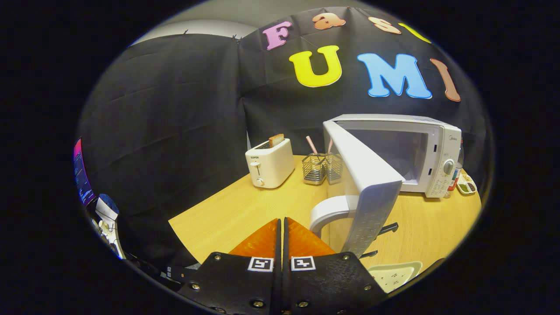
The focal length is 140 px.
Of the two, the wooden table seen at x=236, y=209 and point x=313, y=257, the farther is the wooden table seen at x=236, y=209.
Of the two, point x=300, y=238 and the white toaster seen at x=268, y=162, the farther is the white toaster seen at x=268, y=162.
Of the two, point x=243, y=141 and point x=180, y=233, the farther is point x=243, y=141.
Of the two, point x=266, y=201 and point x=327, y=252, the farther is point x=266, y=201.
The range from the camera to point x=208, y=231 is 340 millimeters.
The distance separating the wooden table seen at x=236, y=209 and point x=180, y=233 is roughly 231 millimeters.
